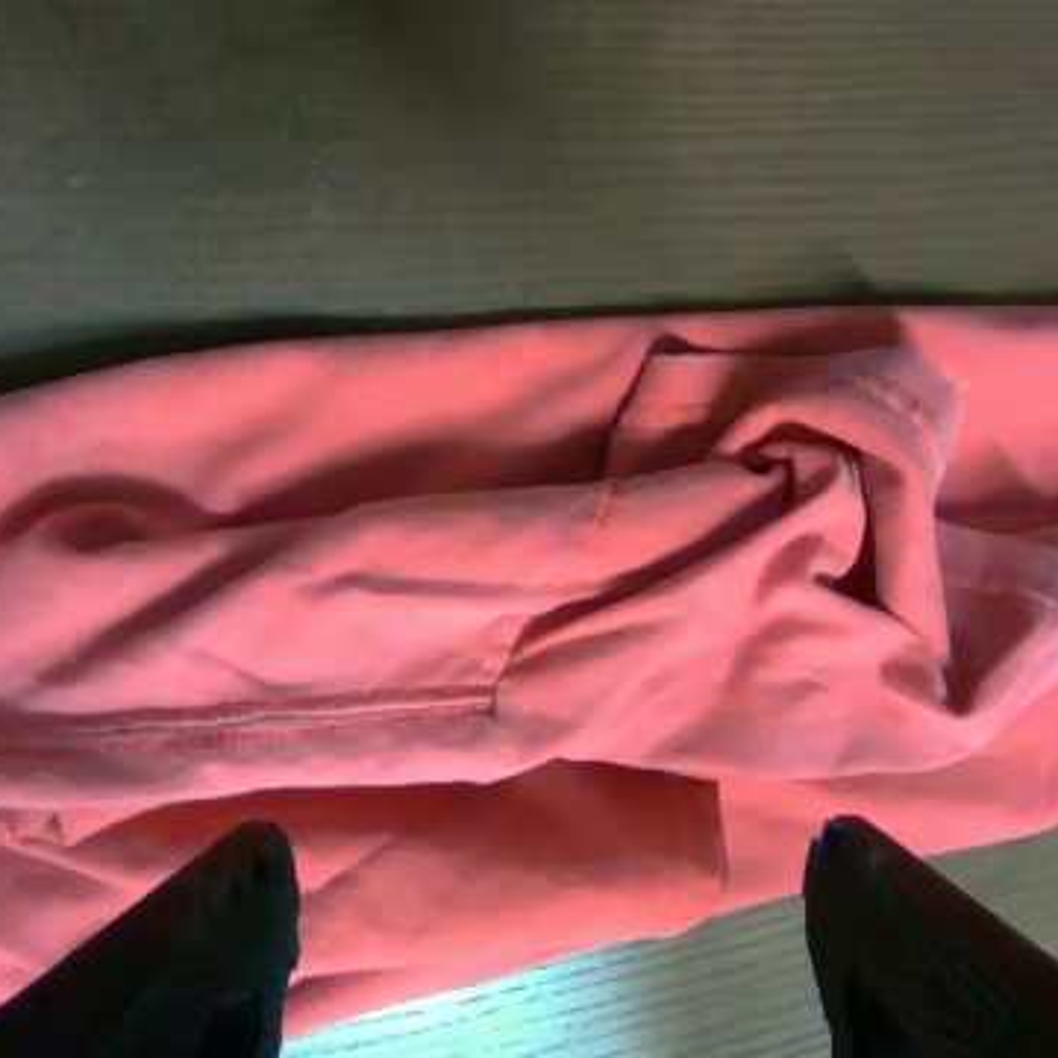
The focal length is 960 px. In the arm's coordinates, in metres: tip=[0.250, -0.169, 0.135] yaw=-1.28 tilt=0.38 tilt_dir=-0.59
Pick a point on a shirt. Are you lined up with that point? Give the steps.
Shirt: at (342, 615)
Going straight down, the gripper lands at: (390, 576)
Offset right in the picture ~ -0.010 m
Offset up in the picture ~ -0.009 m
Picture right, in the arm's axes = (cos(yaw), sin(yaw)) = (cos(-1.28), sin(-1.28)) = (0.287, -0.958)
Picture up, in the arm's axes = (-sin(yaw), cos(yaw)) = (0.958, 0.287)
Move = offset right * picture right + offset up * picture up = -0.010 * (0.287, -0.958) + (-0.009) * (0.958, 0.287) = (-0.011, 0.007) m
New position = tip + move = (0.250, -0.169) + (-0.011, 0.007) = (0.239, -0.162) m
Length of the move = sqrt((-0.011)**2 + 0.007**2) = 0.013 m
Lined up (within 0.02 m)? 0.013 < 0.02, so yes
